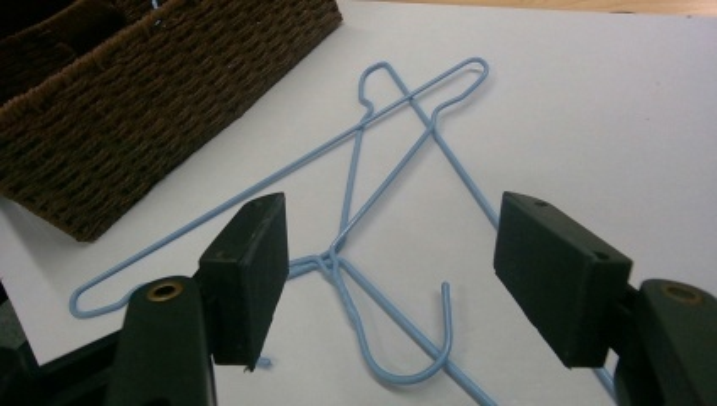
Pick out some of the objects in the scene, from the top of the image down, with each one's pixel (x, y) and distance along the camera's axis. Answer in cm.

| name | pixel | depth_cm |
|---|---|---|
| brown wicker basket | [87, 136] | 30.2 |
| blue wire hanger | [330, 263] | 24.8 |

